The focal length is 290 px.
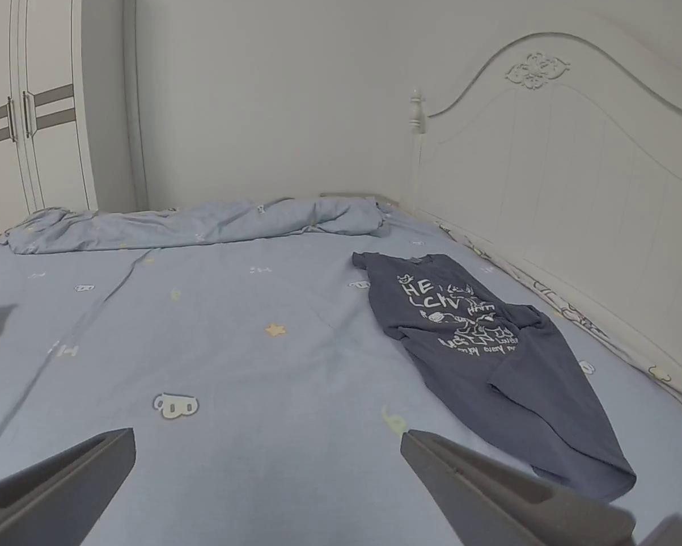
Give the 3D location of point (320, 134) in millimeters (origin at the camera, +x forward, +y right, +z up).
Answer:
(1763, -98, 859)

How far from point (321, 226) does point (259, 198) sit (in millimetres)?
979

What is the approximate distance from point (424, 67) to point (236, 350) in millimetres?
1437

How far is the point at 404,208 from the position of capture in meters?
1.470

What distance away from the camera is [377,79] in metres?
1.713

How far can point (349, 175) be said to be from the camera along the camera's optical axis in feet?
6.263

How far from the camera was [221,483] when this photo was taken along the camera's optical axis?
201 mm

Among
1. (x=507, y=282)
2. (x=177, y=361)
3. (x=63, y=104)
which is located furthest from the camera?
(x=63, y=104)

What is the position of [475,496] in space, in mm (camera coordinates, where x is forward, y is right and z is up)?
(60, 37, -53)

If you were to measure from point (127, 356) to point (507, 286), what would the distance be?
80.4 cm

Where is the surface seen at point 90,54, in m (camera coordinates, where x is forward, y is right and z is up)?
(0.883, -1.104, 1.106)

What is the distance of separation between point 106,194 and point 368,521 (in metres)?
1.683

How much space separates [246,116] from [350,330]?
1635 millimetres

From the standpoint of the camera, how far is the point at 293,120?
5.533 ft

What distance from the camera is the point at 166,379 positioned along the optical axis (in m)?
0.301

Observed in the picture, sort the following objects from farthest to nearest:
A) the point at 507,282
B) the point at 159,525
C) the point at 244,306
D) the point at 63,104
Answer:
1. the point at 63,104
2. the point at 507,282
3. the point at 244,306
4. the point at 159,525

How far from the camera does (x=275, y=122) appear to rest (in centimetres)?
166.3

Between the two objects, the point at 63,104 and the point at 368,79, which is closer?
the point at 63,104

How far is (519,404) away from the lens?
1.061 ft

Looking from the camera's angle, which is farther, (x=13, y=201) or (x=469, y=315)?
(x=13, y=201)

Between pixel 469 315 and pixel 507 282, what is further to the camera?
pixel 507 282

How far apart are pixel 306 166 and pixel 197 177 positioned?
0.695 metres

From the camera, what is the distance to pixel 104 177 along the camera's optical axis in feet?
3.758
